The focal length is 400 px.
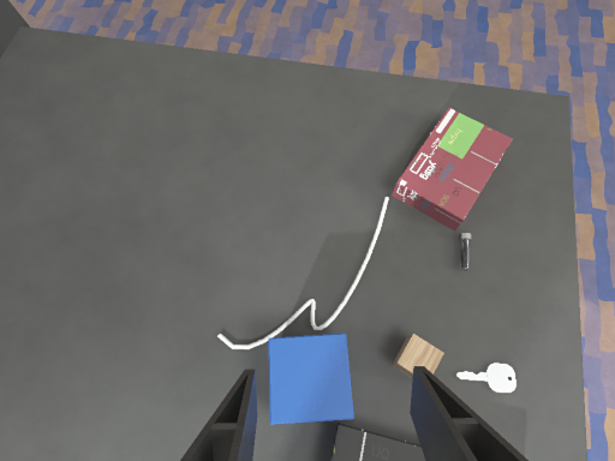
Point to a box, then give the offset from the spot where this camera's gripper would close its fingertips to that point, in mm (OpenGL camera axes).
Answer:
(452, 168), offset (142, 109, -300)

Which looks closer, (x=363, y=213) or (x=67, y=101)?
(x=363, y=213)

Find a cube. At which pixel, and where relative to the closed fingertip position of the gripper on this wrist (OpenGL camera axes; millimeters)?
[309, 378], offset (-6, -70, -197)

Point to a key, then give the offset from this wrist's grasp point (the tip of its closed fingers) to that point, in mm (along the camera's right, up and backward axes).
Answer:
(494, 377), offset (161, -88, -248)

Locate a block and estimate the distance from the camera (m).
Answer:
(417,355), 0.342 m

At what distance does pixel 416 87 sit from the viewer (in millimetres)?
489

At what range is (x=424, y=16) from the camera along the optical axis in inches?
57.26

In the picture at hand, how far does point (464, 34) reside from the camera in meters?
1.414

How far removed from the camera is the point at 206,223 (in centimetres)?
42.9

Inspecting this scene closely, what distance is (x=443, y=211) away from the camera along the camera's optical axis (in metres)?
0.397

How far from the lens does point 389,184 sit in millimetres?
439

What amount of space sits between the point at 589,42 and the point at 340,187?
4.797ft

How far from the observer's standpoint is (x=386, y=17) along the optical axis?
4.788 feet

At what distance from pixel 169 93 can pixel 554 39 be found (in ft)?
4.781

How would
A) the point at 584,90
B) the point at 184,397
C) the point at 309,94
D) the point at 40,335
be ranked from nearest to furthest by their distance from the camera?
1. the point at 184,397
2. the point at 40,335
3. the point at 309,94
4. the point at 584,90

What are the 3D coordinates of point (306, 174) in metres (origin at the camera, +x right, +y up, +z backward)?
(-0.001, 0.063, -0.448)

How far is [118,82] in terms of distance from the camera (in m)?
0.510

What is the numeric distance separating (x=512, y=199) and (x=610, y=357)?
85.5cm

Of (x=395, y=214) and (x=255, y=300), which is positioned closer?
(x=255, y=300)

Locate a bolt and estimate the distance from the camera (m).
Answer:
(465, 247), 0.398 m

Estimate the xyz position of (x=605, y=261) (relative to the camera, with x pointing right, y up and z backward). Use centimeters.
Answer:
(81.7, -8.4, -108.4)

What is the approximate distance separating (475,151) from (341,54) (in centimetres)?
112.3
